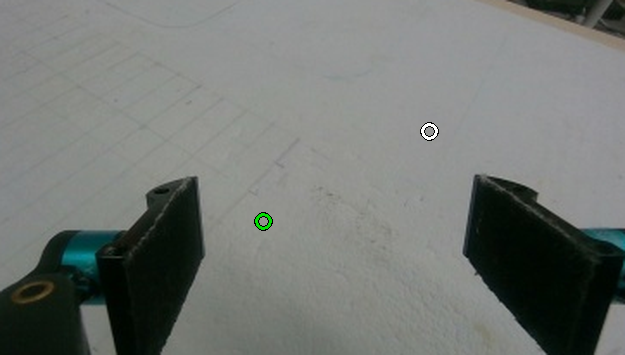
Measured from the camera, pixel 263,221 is 183 millimetres away.
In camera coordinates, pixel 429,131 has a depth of 240 millimetres.
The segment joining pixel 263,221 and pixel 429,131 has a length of 123 millimetres.
